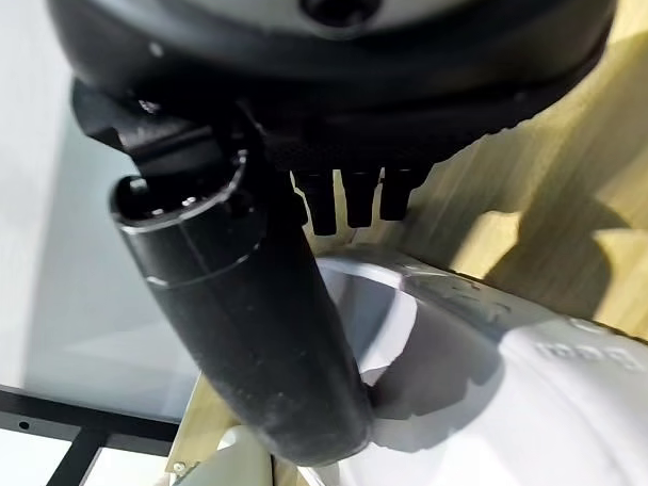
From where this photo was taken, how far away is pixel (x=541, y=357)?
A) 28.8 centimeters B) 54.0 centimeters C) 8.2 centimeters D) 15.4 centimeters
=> C) 8.2 centimeters
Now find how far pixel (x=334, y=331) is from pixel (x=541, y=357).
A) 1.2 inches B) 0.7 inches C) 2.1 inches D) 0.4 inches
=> C) 2.1 inches
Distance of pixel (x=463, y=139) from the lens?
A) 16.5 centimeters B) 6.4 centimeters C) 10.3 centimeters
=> B) 6.4 centimeters
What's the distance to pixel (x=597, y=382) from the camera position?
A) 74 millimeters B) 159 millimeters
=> A) 74 millimeters
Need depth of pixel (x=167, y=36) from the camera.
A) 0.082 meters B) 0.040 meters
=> B) 0.040 meters
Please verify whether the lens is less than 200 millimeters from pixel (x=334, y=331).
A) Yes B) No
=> A) Yes
